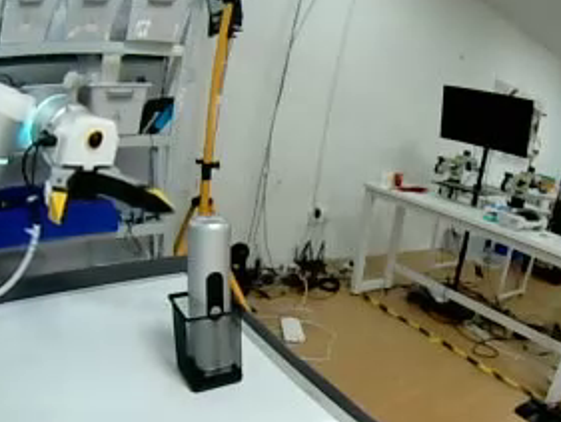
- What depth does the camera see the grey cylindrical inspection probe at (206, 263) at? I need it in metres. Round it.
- around 0.5 m
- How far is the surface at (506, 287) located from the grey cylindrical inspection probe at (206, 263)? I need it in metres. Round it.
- around 3.2 m
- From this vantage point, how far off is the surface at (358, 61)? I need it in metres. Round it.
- around 3.0 m
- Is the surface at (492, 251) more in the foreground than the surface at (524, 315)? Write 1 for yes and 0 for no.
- 0
